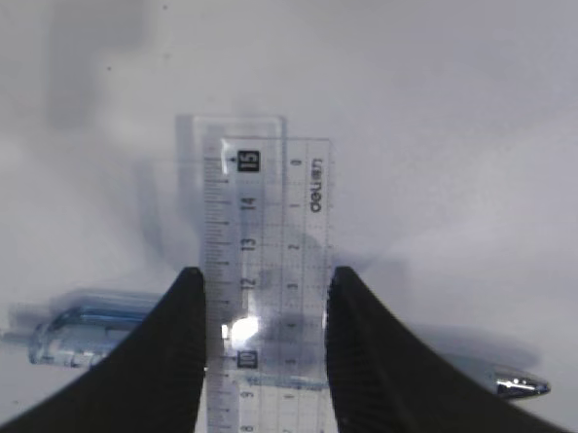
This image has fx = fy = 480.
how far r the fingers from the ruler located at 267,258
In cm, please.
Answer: 0.7cm
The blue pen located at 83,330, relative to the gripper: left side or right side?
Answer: left
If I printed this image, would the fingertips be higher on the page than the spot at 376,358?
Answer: yes
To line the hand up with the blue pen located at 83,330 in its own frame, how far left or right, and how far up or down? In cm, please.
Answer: 5.1cm to the left, then 2.2cm down
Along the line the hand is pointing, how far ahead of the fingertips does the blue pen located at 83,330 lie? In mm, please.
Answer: 8mm
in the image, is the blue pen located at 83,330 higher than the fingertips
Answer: no
